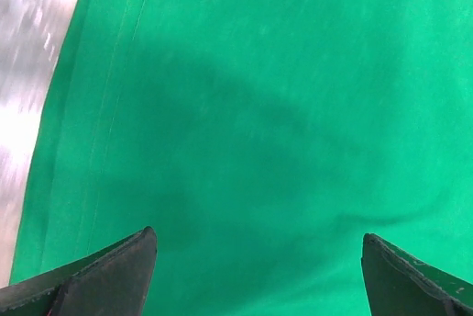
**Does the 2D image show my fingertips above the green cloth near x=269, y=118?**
No

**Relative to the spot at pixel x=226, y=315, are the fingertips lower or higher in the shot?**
Higher

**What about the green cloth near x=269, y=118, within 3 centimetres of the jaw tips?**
No

